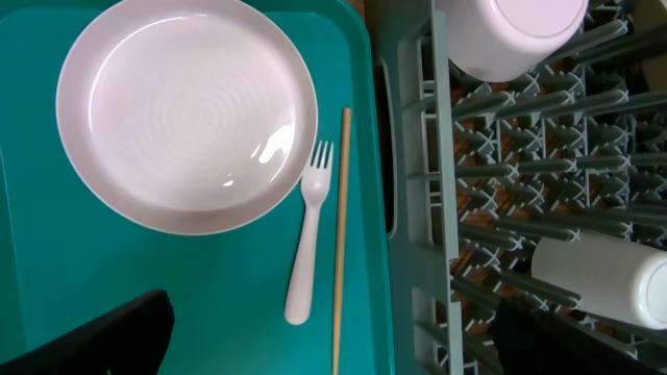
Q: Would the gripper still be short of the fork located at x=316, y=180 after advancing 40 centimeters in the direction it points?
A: no
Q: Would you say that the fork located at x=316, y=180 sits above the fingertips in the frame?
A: yes
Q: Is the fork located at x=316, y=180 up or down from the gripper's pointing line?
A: down
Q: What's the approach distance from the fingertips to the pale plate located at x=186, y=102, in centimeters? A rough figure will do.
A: approximately 20 centimeters
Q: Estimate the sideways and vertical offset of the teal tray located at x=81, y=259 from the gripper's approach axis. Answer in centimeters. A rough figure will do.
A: left 19 centimeters; down 9 centimeters
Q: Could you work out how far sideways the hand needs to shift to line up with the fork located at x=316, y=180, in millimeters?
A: left 15 millimeters
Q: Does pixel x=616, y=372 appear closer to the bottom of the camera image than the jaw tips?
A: yes
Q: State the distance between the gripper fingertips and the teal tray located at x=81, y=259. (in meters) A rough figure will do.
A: approximately 0.26 meters
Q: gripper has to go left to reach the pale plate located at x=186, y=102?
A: yes
